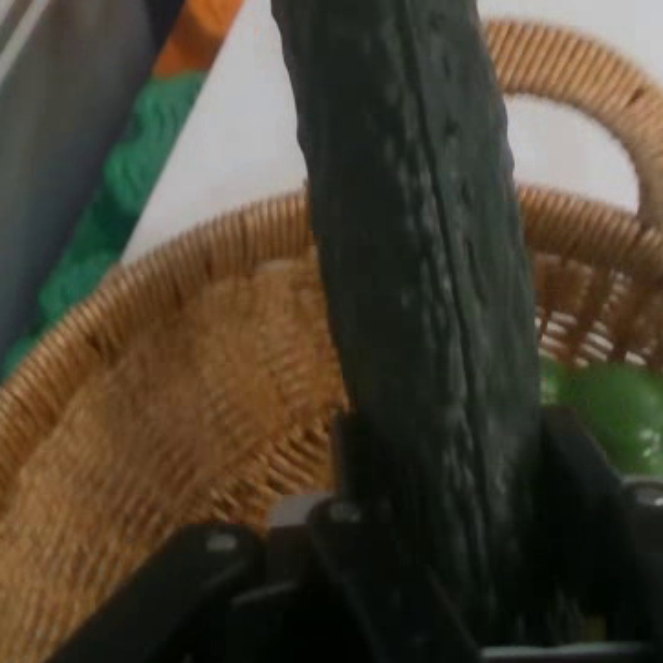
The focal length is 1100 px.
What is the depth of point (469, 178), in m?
0.150
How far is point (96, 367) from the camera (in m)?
0.311
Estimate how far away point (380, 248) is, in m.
0.149
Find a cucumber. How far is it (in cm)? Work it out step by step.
Pixel: (398, 101)
Opposite edges: (319, 255), (519, 220)
Size in pixels = sqrt((519 - 319)**2 + (255 - 220)**2) = 203 px
Real size ~ 2.9 cm
Depth = focal length * real size / size in pixels = 1100 * 2.9 / 203 = 15.7 cm
